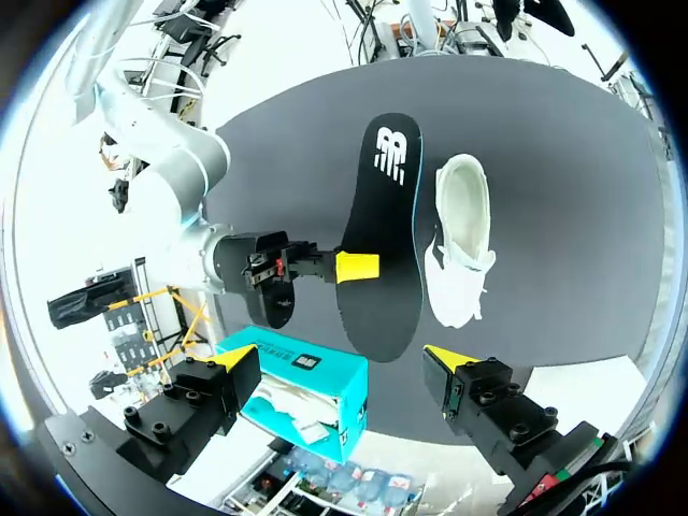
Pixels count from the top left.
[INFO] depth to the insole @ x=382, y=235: 20 cm.
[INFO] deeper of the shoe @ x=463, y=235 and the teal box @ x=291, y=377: The teal box.
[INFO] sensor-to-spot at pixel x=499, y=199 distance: 33 cm.
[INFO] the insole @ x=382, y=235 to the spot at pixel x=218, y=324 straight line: 82 cm.
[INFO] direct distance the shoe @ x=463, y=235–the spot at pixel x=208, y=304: 89 cm.
